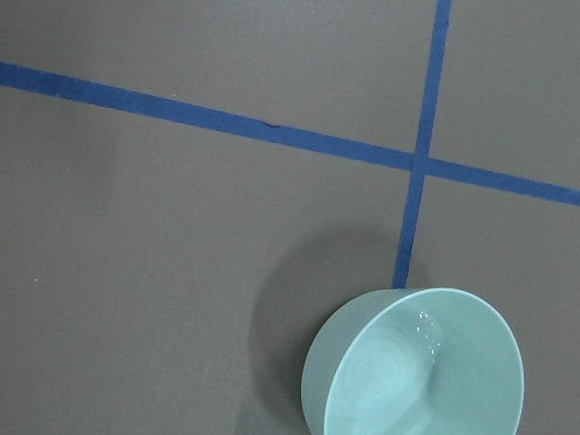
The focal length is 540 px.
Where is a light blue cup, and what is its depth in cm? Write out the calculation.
Position in the image: (414, 383)
Edge pixels: (302, 379), (523, 379)
Span in pixels = 523 − 302 = 221 px
Physical span ≈ 11.6 cm
Distance from the camera = focal length × physical span ÷ span in pixels = 540 × 11.6 ÷ 221 = 28.3 cm
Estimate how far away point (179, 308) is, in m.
0.265
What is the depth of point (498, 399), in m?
0.290
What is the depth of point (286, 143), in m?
0.278
